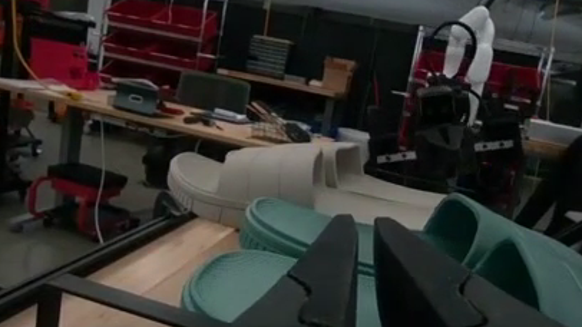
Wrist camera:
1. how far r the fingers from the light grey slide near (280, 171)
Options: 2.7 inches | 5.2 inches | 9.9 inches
9.9 inches
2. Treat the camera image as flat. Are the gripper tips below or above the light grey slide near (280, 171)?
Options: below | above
below
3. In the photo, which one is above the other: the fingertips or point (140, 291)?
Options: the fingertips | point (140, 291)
the fingertips
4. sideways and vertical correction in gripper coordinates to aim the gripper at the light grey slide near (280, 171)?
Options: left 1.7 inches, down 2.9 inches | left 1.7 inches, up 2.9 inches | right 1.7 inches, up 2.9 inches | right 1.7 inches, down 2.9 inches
left 1.7 inches, down 2.9 inches
